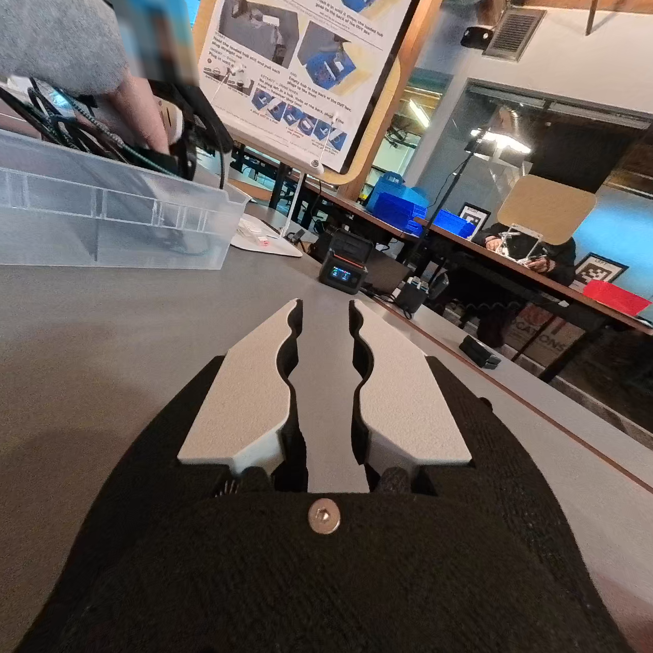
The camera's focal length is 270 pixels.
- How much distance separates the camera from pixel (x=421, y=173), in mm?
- 3676mm.
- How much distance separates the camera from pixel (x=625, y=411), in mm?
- 2882mm.
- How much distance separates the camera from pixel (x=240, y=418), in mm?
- 73mm.
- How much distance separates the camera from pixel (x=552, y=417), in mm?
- 403mm.
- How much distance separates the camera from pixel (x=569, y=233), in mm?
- 1276mm.
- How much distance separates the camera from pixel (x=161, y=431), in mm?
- 70mm.
